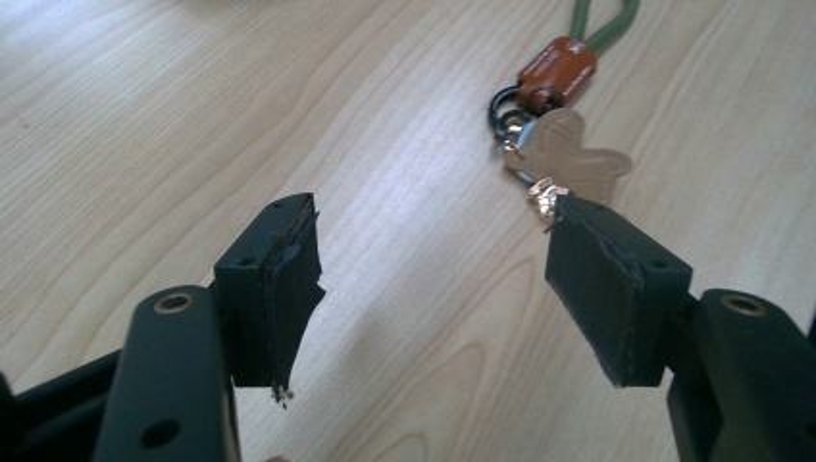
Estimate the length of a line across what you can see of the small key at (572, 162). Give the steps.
Actual span: about 4.3 cm
Edge pixels: (526, 128), (610, 191)
Span in the image = sqrt((610 - 526)^2 + (191 - 128)^2) = 105 px
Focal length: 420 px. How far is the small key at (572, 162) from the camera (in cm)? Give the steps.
Depth = focal length * actual span / span in the image = 420 * 4.3 / 105 = 17.2 cm
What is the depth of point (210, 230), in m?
0.17
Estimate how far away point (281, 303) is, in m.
0.08
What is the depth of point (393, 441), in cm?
14.3
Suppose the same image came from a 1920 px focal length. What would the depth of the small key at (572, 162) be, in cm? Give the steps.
Depth = focal length * actual span / span in the image = 1920 * 4.3 / 105 = 78.6 cm
